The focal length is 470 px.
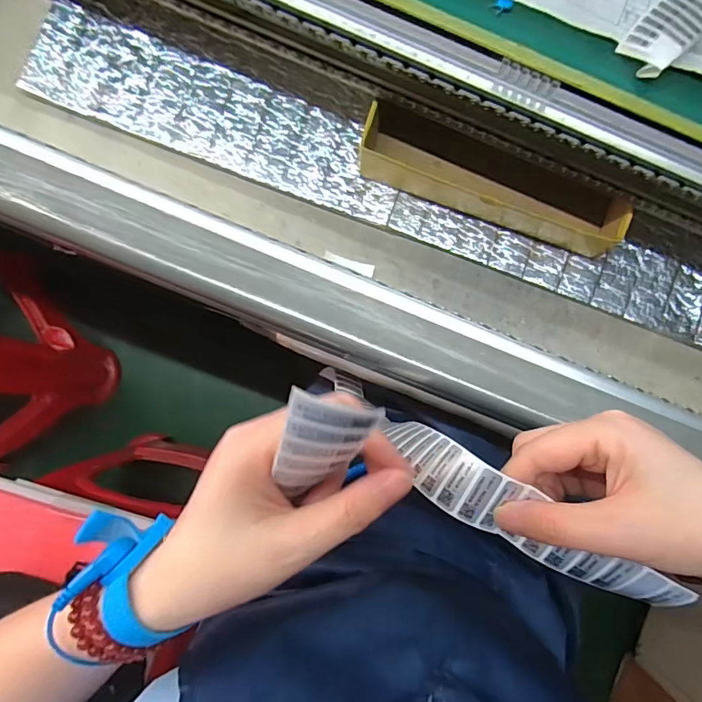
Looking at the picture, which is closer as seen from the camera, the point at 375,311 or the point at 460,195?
the point at 375,311

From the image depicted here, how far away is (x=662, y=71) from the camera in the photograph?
0.994 ft

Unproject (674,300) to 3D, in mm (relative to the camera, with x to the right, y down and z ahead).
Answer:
(292, -45, 405)

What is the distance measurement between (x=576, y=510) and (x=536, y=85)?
10.67 inches

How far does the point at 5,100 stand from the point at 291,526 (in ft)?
1.530

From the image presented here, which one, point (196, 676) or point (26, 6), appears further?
point (26, 6)

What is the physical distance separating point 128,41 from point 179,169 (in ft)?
0.378

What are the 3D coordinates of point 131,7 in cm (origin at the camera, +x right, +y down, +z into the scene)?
(-18.0, -28.6, 45.0)

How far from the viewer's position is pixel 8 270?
981mm

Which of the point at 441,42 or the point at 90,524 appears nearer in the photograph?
the point at 90,524

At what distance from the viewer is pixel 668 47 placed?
30.2 cm

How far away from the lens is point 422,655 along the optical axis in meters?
0.208

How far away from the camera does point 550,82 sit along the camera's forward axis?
31.0 cm

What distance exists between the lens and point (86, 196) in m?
0.316

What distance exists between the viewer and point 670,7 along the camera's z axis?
0.310 metres

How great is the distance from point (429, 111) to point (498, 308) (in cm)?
16.4

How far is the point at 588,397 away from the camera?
0.973 ft

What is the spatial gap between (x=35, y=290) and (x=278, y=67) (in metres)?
0.802

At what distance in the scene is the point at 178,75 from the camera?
0.440 metres

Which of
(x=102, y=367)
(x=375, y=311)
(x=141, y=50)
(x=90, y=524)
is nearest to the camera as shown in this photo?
(x=90, y=524)

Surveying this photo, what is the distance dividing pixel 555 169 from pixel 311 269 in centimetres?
20.4

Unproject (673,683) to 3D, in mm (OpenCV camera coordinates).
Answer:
(605, 623, 774)

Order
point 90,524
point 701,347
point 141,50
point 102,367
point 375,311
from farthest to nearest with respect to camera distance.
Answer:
point 102,367, point 141,50, point 701,347, point 375,311, point 90,524
